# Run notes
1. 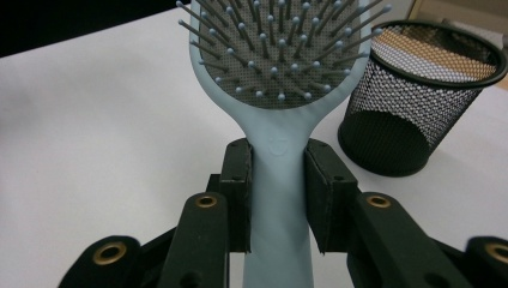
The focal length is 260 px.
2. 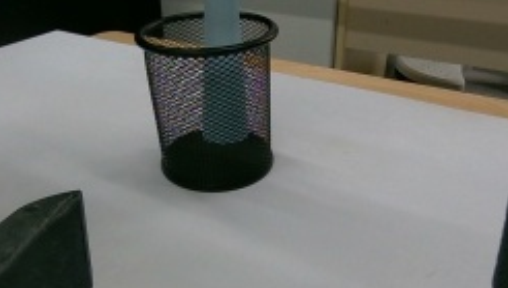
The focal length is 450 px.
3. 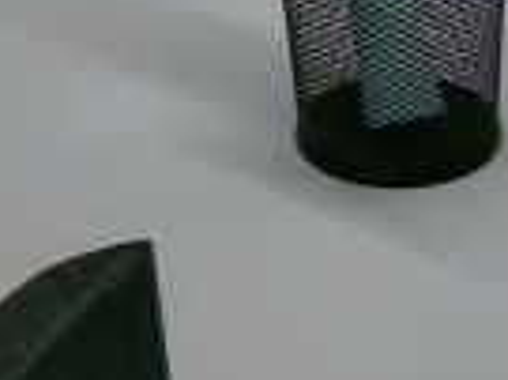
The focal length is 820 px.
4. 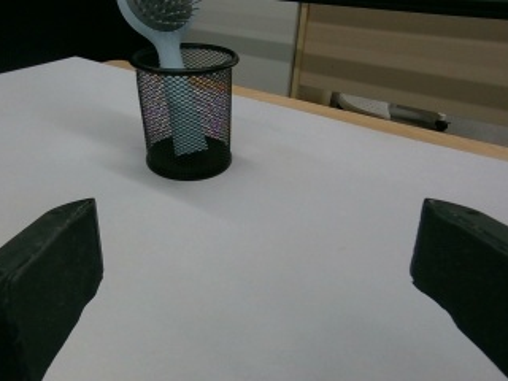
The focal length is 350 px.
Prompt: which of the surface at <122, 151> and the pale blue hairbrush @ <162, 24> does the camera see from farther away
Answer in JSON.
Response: {"answer": "surface at <122, 151>"}

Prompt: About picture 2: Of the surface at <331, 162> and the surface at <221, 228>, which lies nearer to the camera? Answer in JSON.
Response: {"answer": "surface at <221, 228>"}

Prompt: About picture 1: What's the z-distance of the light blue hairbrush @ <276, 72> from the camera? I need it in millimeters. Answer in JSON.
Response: {"answer_mm": 77}

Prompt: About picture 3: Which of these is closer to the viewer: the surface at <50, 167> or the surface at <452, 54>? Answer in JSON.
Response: {"answer": "surface at <452, 54>"}

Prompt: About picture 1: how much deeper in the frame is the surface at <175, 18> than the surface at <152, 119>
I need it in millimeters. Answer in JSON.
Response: {"answer_mm": 172}

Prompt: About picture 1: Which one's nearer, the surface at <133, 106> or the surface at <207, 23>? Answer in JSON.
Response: {"answer": "surface at <207, 23>"}

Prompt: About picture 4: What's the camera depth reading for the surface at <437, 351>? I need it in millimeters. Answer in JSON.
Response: {"answer_mm": 187}

